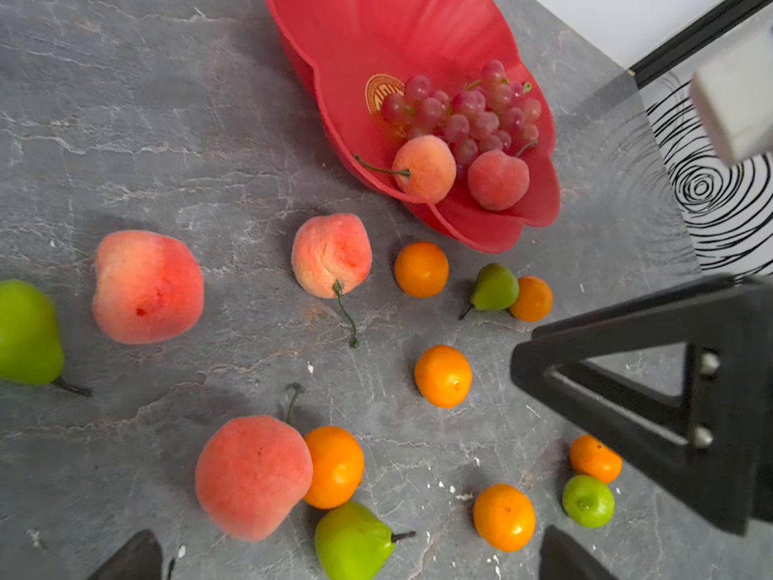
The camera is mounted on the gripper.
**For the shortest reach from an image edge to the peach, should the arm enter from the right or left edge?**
left

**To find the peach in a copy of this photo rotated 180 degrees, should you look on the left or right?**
right

